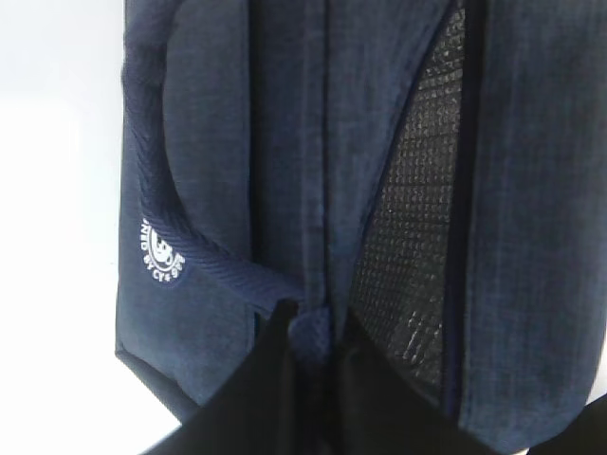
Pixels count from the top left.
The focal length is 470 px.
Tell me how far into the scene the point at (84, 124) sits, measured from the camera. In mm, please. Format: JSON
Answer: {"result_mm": 296}
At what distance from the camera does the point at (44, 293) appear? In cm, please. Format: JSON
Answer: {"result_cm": 29.5}
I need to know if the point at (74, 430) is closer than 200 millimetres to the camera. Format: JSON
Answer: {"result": false}
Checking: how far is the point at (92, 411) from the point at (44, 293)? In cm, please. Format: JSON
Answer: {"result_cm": 8.1}
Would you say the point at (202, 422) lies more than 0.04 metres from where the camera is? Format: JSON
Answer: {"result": true}
